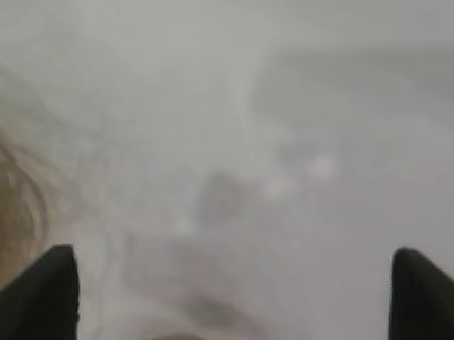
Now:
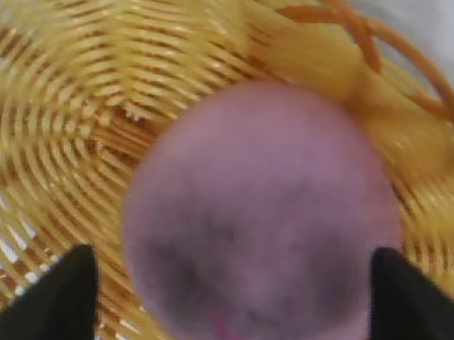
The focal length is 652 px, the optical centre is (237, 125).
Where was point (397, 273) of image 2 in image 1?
on the gripper
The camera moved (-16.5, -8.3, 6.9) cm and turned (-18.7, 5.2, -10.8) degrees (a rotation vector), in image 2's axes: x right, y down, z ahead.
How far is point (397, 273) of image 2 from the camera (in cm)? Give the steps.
Match in image 1: it moves with the camera, so can't triangulate
Depth by eye ≈ 11.0 cm
